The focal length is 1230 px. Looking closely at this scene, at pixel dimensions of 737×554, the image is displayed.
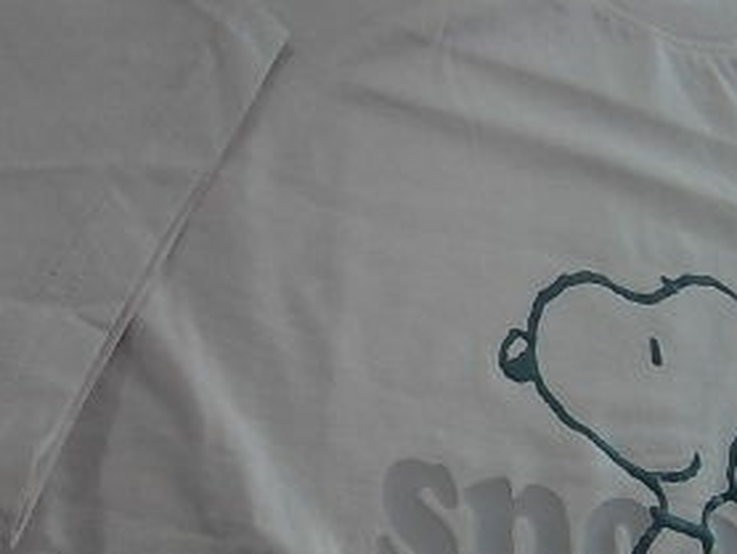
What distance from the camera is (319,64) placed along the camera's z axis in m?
0.361

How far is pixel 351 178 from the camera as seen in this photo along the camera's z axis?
1.163ft

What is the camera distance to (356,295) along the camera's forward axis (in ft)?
1.122

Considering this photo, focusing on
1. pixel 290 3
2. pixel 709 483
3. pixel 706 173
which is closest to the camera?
pixel 290 3

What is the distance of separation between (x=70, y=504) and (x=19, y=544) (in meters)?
0.015

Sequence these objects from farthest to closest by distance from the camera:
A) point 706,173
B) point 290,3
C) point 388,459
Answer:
1. point 706,173
2. point 290,3
3. point 388,459

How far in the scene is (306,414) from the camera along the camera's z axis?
0.320 metres

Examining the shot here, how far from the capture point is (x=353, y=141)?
0.359 m

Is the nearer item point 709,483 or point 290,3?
point 290,3

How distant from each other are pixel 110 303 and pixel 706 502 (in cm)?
19.9

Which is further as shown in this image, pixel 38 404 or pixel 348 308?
pixel 348 308

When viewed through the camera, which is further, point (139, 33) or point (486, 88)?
point (486, 88)

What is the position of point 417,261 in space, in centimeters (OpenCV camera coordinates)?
(1.4, -0.4, 35.8)

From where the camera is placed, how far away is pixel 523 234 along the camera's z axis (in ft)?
1.254

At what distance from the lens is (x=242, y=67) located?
1.135 feet

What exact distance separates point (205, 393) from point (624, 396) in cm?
14.1

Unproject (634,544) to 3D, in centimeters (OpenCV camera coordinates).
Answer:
(7.8, 7.9, 36.7)

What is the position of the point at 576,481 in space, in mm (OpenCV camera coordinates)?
(61, 60, 363)

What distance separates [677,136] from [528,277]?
0.092 metres

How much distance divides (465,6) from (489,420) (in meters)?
0.133

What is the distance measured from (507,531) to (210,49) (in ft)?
0.514

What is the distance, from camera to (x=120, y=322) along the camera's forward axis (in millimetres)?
301

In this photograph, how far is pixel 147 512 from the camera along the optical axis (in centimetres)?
28.7
